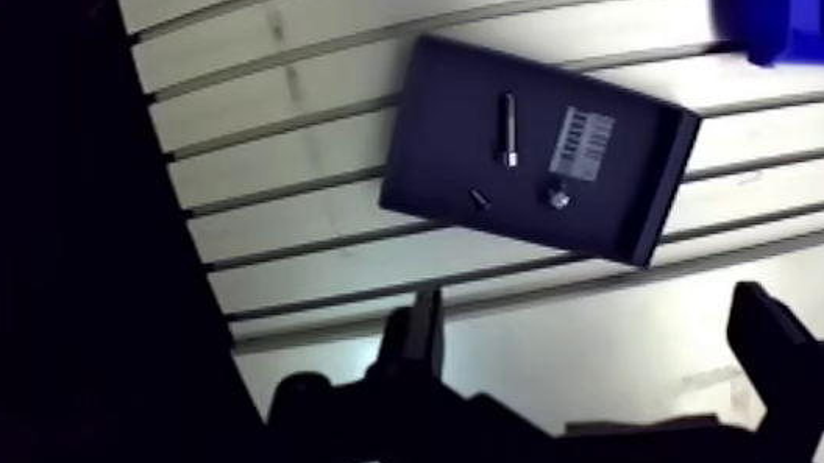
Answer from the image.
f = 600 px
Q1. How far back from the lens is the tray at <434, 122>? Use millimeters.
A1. The tray at <434, 122> sits about 425 mm away.

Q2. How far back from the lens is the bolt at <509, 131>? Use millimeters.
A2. The bolt at <509, 131> sits about 419 mm away.

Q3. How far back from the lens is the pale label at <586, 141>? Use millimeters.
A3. The pale label at <586, 141> sits about 433 mm away.

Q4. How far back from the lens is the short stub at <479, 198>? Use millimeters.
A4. The short stub at <479, 198> sits about 441 mm away.

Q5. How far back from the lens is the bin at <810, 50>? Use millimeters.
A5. The bin at <810, 50> sits about 387 mm away.

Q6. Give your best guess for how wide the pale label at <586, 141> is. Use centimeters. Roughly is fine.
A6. The pale label at <586, 141>: about 4 cm.

